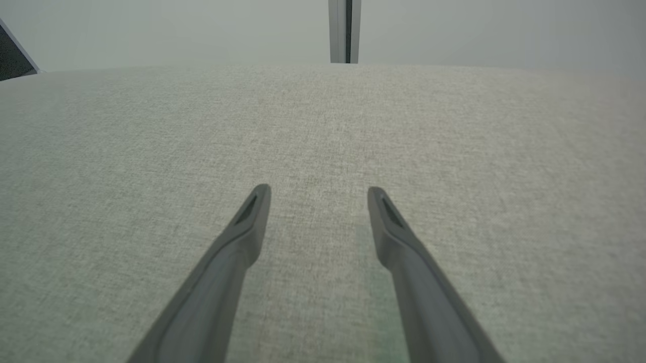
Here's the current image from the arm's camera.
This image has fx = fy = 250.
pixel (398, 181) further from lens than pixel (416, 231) Yes.
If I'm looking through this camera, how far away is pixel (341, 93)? About 22.0 cm.
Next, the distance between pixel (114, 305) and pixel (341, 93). About 20.6 cm.
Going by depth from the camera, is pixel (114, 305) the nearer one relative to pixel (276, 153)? Yes.
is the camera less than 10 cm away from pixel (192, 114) No.
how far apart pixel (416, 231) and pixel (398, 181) About 3.2 cm.
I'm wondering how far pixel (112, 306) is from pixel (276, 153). About 11.1 cm.
